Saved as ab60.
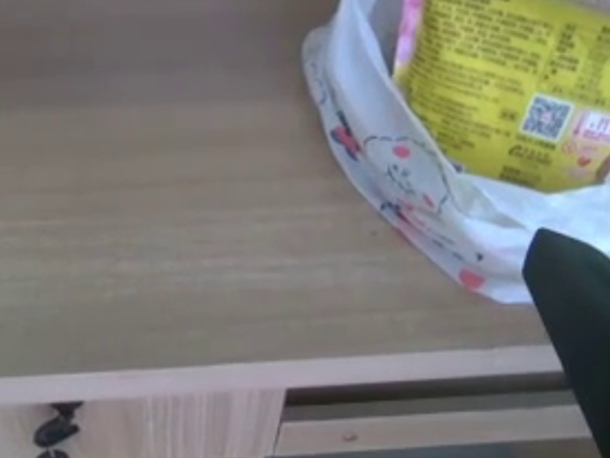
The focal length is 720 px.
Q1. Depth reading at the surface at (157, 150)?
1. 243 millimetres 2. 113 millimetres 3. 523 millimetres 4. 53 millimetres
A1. 3.

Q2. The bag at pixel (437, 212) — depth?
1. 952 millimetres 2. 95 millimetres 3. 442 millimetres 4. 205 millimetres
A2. 3.

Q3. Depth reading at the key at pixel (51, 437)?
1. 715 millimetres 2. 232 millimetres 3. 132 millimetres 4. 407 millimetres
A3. 4.

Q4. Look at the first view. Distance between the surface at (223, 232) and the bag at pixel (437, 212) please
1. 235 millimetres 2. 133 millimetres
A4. 2.

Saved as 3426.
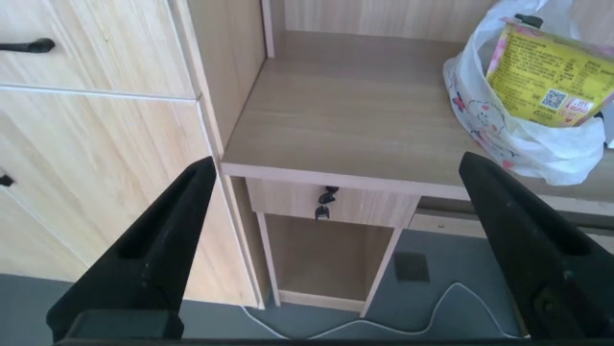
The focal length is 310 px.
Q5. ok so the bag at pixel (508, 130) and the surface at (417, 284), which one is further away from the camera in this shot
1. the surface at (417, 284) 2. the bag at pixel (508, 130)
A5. 1.

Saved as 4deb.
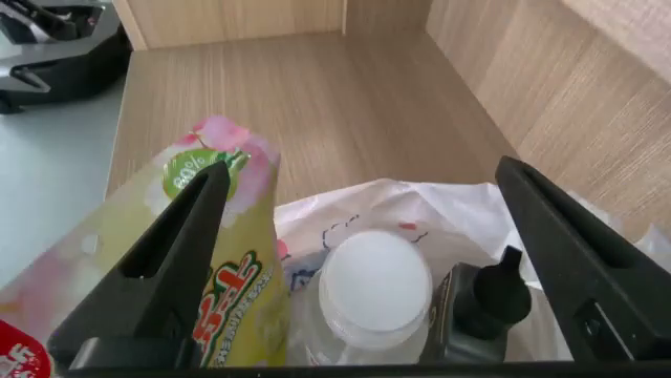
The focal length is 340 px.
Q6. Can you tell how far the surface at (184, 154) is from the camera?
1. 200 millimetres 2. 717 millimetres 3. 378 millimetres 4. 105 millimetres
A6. 1.

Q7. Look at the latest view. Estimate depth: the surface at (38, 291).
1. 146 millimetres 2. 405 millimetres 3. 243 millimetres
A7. 1.

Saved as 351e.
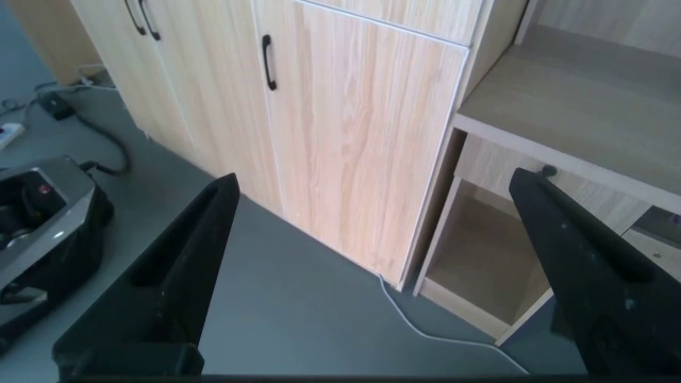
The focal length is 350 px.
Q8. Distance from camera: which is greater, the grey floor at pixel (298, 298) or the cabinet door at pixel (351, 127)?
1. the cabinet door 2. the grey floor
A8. 2.

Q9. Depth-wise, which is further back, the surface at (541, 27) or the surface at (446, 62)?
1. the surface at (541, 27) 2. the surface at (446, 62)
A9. 1.

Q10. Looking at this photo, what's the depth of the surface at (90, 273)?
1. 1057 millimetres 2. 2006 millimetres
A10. 1.

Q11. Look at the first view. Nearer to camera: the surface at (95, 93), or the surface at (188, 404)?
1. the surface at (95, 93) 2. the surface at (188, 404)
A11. 2.

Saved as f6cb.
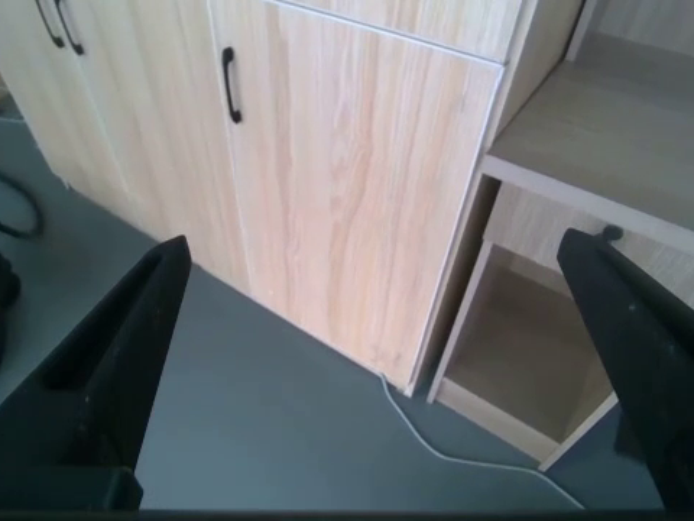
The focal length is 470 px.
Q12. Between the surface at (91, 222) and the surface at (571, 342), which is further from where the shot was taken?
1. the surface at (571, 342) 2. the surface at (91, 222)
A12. 2.

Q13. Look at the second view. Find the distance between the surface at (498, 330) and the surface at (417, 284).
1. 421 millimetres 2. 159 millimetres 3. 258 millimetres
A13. 3.

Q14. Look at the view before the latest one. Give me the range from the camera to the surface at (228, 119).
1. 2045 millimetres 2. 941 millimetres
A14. 2.

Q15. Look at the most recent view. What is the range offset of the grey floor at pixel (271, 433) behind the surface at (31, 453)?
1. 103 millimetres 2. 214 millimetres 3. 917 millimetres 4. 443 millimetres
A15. 3.

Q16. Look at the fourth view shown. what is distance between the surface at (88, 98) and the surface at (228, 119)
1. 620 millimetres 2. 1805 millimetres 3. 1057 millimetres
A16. 3.

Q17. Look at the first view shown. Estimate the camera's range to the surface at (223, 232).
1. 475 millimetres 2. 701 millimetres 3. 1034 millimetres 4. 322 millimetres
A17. 1.

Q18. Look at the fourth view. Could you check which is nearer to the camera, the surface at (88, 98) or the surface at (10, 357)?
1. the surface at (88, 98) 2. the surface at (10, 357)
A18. 2.

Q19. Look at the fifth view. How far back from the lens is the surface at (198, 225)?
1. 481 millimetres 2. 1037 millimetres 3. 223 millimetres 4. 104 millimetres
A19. 2.

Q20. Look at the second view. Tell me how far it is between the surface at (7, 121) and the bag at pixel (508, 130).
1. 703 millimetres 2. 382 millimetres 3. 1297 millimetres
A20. 1.

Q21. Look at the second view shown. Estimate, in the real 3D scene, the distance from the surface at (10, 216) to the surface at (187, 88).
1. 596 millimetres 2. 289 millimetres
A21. 1.

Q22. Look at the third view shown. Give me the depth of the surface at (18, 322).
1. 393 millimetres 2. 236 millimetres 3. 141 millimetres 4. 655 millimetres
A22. 3.

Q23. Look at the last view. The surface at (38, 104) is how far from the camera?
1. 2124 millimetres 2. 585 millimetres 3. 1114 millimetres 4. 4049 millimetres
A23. 3.

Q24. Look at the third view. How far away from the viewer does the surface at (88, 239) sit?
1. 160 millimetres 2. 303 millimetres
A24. 1.

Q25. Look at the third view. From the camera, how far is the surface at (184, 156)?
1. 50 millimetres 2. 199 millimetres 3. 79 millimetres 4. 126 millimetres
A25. 2.

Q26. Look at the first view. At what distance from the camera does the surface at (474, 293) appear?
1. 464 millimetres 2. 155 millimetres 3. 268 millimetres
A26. 1.

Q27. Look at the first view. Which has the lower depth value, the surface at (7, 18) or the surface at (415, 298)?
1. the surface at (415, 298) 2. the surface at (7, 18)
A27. 1.

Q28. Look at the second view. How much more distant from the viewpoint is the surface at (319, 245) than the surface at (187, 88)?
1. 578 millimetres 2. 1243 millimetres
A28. 1.

